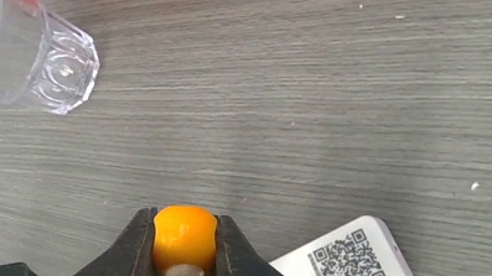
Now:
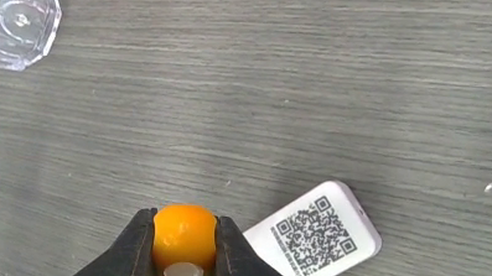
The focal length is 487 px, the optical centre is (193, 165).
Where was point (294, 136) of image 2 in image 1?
[300, 154]
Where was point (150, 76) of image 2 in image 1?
[175, 111]
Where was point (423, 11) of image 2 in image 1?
[405, 39]
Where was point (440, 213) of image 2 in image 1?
[433, 212]
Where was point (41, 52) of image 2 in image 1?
[82, 97]
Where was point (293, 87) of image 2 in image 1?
[298, 111]
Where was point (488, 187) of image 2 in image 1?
[474, 186]
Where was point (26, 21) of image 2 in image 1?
[70, 71]
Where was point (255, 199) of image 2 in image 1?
[269, 212]
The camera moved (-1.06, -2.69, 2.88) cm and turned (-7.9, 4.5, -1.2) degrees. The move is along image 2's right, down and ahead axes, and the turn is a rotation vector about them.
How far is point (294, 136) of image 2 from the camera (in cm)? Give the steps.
In image 1: (300, 154)
Lens distortion: small
With the camera's turn undone = (300, 154) rotated by (7.9, -4.5, 1.2) degrees = (262, 89)
Shift in y = 89 - 136 = -47 px
Pixels from centre = 89 - 165 = -76 px
Depth = (focal length · move down - pixels from centre · move ahead) / shift = (487 · (-2.69) - (-76) · 2.88) / (-47) = (-1310.03 - (-218.88)) / (-47) = -1091.15 / (-47) = 23.2 cm
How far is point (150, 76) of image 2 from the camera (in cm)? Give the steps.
In image 1: (175, 111)
Lens distortion: small
With the camera's turn undone = (175, 111) rotated by (7.9, -4.5, 1.2) degrees = (137, 40)
Shift in y = 40 - 76 = -36 px
Pixels from centre = 40 - 165 = -125 px
Depth = (focal length · move down - pixels from centre · move ahead) / shift = (487 · (-2.69) - (-125) · 2.88) / (-36) = (-1310.03 - (-360)) / (-36) = -950.03 / (-36) = 26.4 cm
